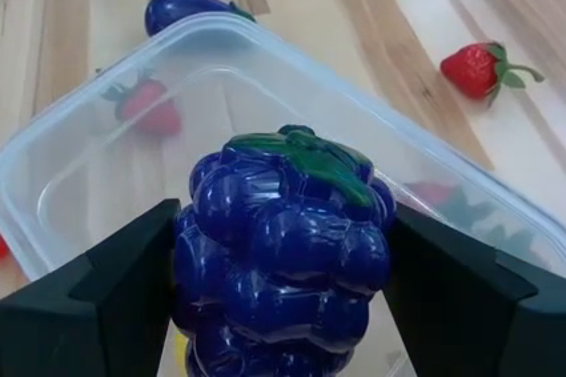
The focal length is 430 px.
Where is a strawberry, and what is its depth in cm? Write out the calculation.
Location: (476, 68)
Edge pixels: (472, 98), (505, 54)
Apparent size = √((505 − 472)² + (98 − 54)²) = 55 px
Actual size ≈ 2.9 cm
Depth = focal length × actual size ÷ apparent size = 430 × 2.9 ÷ 55 = 22.7 cm
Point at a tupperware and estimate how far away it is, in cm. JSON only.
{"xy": [257, 71], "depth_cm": 19.1}
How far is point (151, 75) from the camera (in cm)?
18.0
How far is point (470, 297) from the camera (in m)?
0.066
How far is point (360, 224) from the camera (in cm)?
7.8
